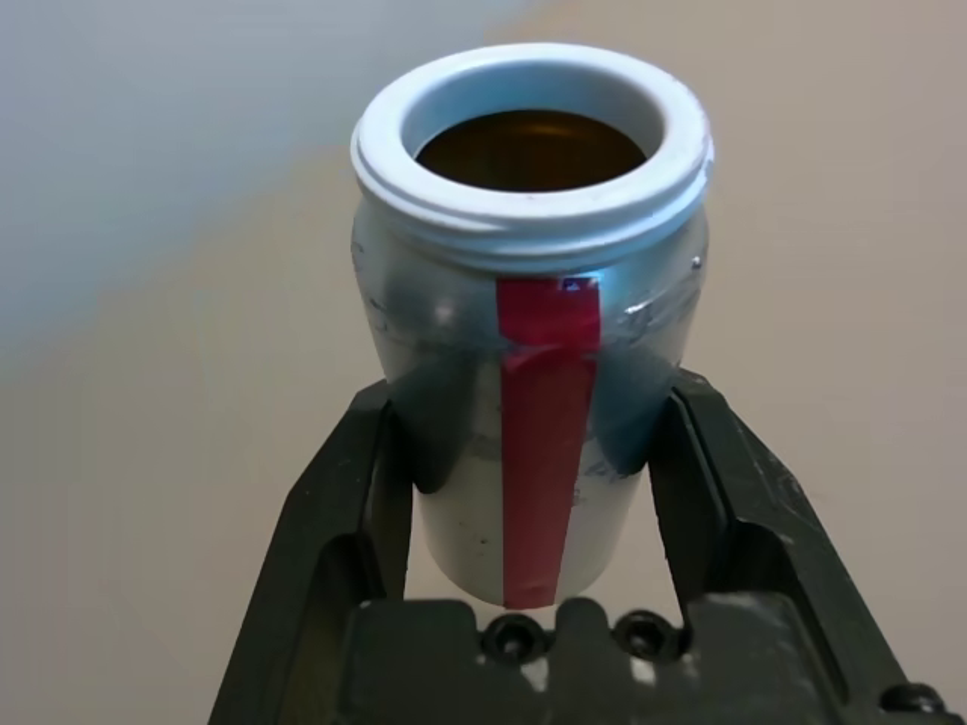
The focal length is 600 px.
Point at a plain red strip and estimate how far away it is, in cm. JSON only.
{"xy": [549, 317], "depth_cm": 6.8}
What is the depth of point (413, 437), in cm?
9.5
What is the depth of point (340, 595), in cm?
7.5
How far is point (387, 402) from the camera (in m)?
0.098
